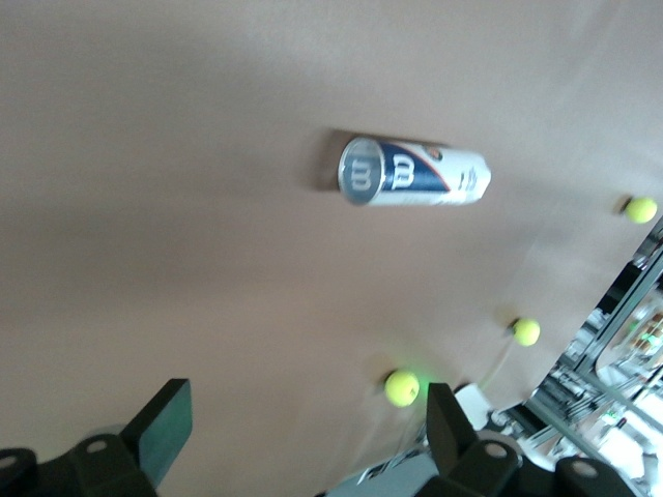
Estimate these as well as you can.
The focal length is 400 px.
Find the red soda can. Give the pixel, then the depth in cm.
There isn't a red soda can in this view.
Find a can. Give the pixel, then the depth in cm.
x=414, y=173, 46 centimeters
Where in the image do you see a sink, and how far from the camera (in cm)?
I don't see the sink anywhere in the frame.
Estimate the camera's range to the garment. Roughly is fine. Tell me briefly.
No garment in view, so I can't say.
